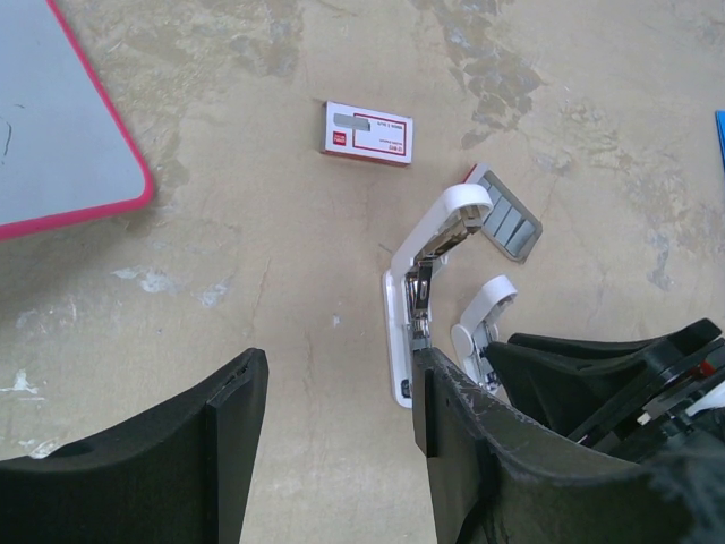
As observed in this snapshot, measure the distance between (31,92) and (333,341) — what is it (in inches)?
9.02

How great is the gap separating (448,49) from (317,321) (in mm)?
256

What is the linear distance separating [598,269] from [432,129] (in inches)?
8.14

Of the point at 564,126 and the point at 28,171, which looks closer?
the point at 28,171

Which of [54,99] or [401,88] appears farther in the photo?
[401,88]

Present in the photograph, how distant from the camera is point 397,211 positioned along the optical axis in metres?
0.380

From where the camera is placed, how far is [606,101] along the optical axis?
1.564ft

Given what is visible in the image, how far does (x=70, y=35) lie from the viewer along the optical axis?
298 millimetres

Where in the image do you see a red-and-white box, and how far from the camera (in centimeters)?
[368,133], 36.0 centimeters

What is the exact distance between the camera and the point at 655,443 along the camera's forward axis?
8.22 inches

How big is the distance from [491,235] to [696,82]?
344 mm

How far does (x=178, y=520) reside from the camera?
7.6cm

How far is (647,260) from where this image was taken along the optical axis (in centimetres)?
47.6

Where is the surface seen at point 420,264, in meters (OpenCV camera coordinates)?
(0.040, -0.005, 0.330)

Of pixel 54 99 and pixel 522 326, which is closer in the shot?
pixel 54 99

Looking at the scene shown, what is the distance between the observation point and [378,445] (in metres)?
0.357

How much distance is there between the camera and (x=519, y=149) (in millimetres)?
430

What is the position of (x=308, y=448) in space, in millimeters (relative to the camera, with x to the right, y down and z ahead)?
(-37, 123, 338)
